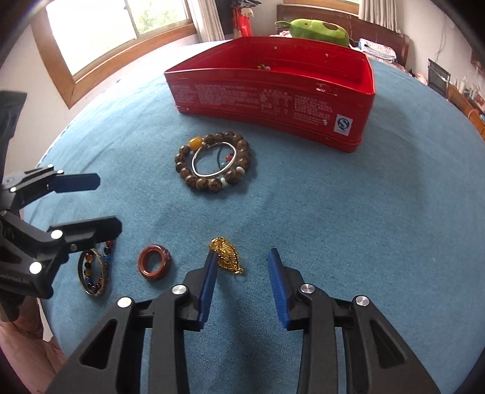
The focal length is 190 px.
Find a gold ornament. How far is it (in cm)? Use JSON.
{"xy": [227, 256], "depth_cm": 12.6}
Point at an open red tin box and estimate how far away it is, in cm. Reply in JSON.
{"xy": [272, 100], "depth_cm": 15.7}
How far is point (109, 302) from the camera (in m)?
0.12
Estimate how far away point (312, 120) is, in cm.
15.4
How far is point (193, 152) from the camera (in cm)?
18.3
